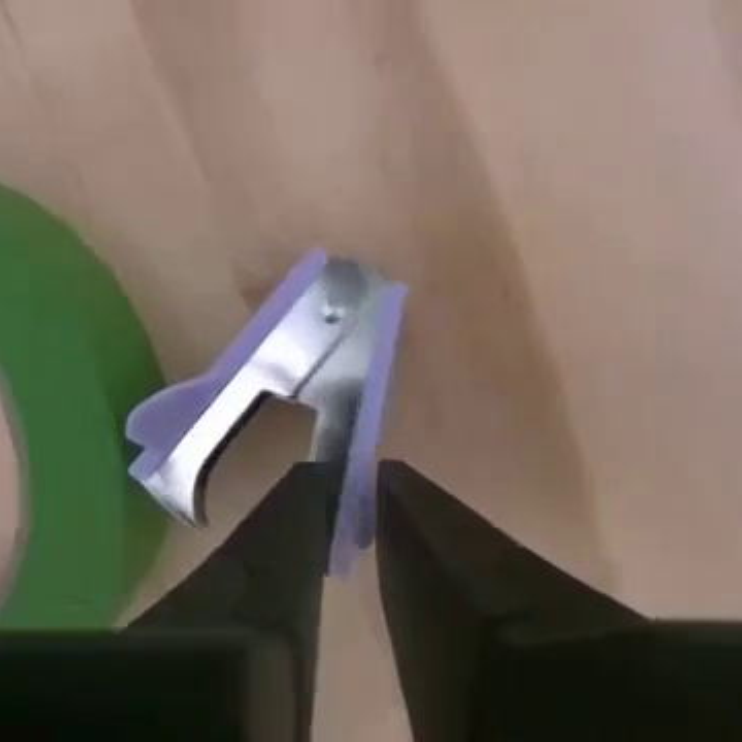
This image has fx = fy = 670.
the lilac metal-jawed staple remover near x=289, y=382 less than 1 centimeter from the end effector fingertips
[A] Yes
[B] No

B

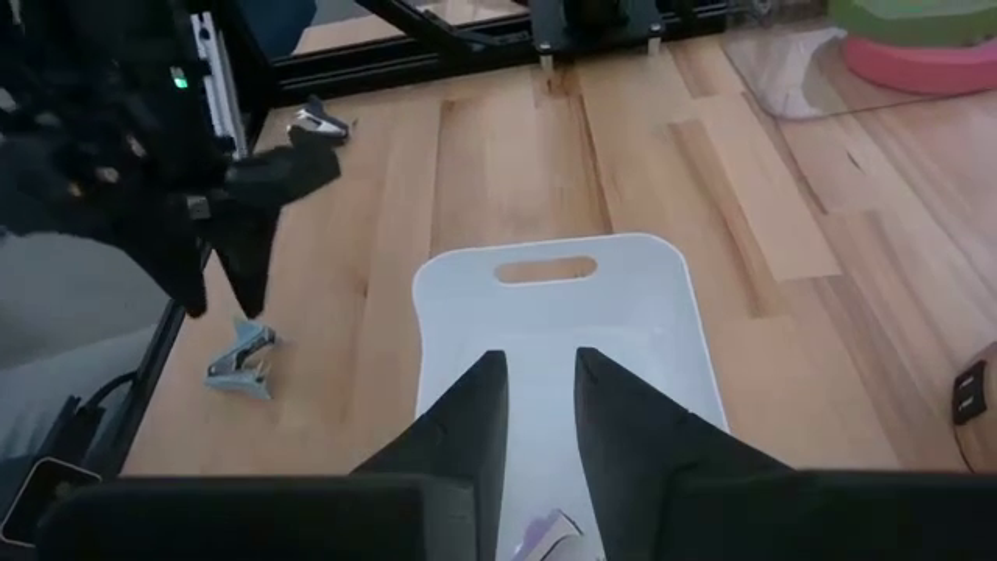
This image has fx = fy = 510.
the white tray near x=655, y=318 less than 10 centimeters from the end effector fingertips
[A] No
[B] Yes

A

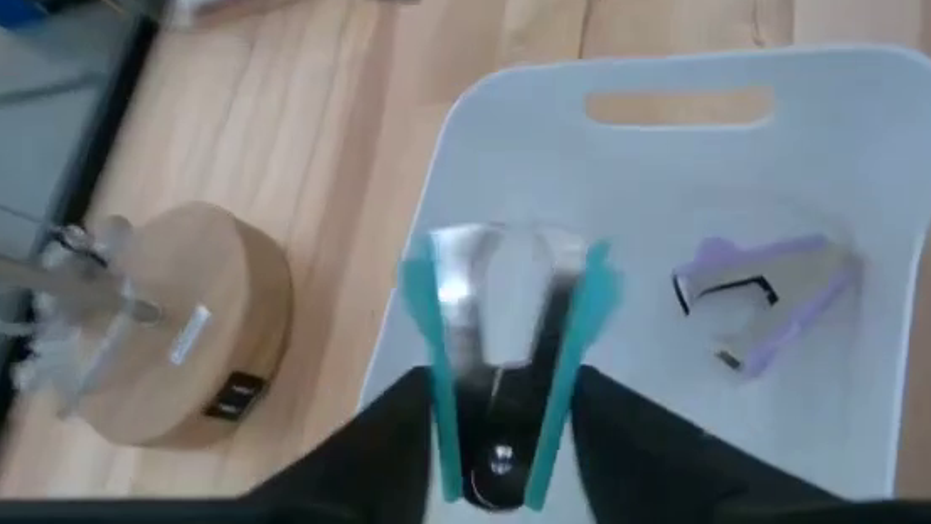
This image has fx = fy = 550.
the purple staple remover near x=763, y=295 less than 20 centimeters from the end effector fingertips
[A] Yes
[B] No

A

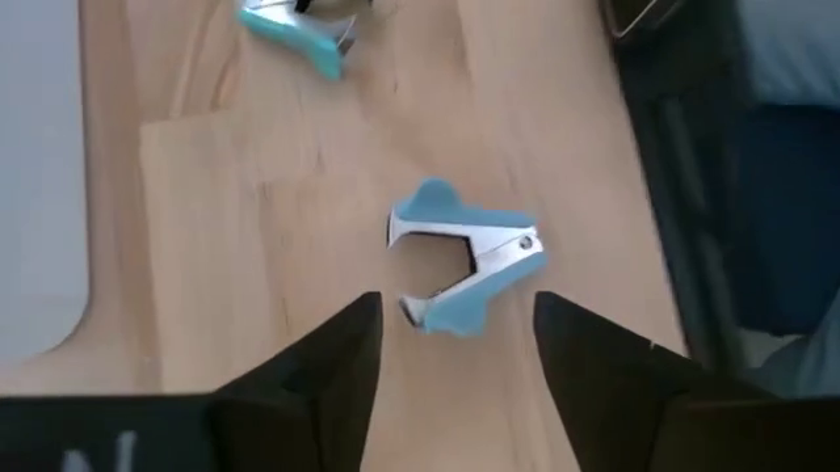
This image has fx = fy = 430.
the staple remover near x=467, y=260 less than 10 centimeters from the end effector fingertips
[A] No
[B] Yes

B

